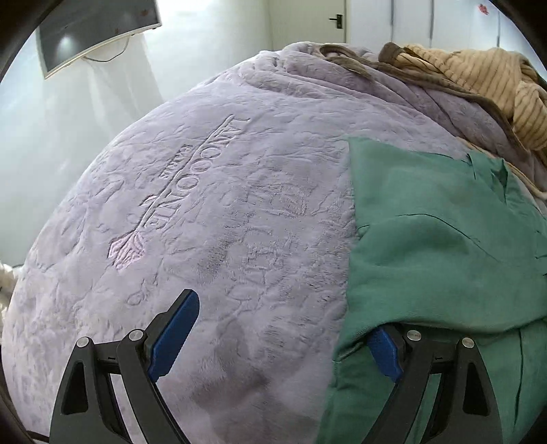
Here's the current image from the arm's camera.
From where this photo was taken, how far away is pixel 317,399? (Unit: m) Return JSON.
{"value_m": 0.087}
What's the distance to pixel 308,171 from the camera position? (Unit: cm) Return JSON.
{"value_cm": 17.7}
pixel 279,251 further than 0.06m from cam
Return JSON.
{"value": true}
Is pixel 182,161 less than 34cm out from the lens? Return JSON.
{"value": true}
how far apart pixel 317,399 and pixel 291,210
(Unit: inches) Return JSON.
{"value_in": 5.0}
